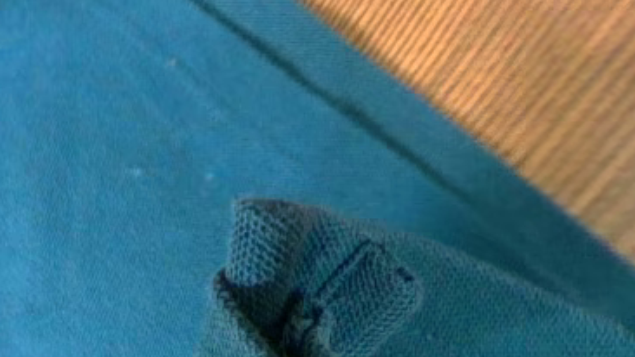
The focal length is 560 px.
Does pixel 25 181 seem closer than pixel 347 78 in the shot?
No

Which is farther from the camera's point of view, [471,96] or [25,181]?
[25,181]

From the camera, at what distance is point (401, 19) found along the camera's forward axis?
0.152 metres

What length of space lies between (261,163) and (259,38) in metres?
0.037

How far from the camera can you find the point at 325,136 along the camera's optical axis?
156 millimetres

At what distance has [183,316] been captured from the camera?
169mm

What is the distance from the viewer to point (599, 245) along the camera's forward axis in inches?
5.12

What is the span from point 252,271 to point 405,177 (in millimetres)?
72

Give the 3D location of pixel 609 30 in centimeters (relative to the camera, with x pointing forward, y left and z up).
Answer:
(13.4, -6.8, 3.4)

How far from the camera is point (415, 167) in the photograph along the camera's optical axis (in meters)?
0.147

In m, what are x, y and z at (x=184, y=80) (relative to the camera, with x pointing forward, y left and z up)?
(0.174, 0.041, 0.030)

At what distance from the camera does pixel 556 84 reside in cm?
13.7

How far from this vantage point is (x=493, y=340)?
0.130 m

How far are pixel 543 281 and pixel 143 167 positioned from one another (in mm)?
121

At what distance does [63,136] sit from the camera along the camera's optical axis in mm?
191

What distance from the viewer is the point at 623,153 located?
0.429ft

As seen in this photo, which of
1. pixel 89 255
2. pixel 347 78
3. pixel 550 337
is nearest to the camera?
pixel 550 337

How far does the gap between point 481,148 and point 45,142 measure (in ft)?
0.477

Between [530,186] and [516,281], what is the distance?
0.023m

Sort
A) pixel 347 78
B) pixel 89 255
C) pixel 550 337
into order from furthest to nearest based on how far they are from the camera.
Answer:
1. pixel 89 255
2. pixel 347 78
3. pixel 550 337

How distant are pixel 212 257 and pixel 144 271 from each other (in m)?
0.026

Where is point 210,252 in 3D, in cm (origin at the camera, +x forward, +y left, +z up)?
(16.7, 3.2, -2.2)

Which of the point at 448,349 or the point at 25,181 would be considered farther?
the point at 25,181
